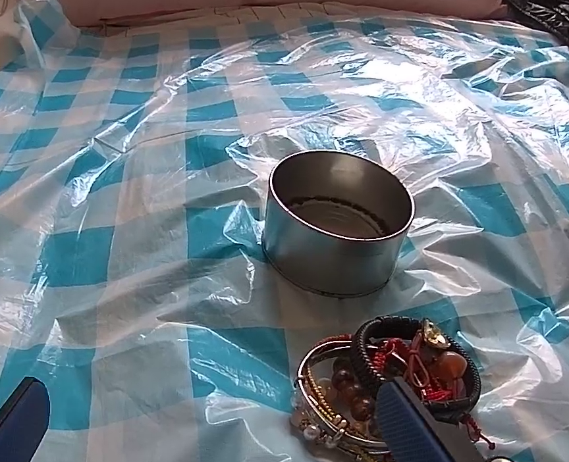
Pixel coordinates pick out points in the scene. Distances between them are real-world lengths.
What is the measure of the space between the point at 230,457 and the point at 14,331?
152 millimetres

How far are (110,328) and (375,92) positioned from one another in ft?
1.396

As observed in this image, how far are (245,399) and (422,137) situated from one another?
32.3cm

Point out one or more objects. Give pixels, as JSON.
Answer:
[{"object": "metal tin", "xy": [339, 223]}]

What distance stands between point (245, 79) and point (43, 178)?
1.061 ft

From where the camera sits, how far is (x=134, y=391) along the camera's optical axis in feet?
0.587

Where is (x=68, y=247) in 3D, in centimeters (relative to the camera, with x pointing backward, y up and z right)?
(-26.4, -1.0, -15.5)

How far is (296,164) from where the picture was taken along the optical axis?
289 mm

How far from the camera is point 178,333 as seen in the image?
0.680 ft

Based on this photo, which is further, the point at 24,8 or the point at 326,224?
the point at 24,8

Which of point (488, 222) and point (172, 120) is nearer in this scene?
point (488, 222)

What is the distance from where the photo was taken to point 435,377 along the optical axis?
0.629 feet

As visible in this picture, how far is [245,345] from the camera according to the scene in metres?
0.213

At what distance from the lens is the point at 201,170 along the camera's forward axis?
1.087 feet

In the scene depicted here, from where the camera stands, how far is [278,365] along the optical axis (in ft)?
0.683

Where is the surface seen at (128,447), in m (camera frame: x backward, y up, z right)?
(-0.151, -0.096, -0.066)

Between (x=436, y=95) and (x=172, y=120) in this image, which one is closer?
(x=172, y=120)

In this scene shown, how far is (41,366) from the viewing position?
185 mm
